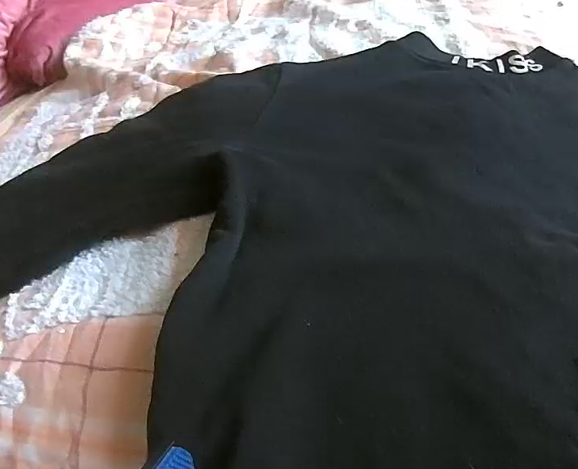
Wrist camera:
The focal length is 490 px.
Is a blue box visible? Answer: No
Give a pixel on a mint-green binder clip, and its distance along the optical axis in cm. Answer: I don't see a mint-green binder clip.
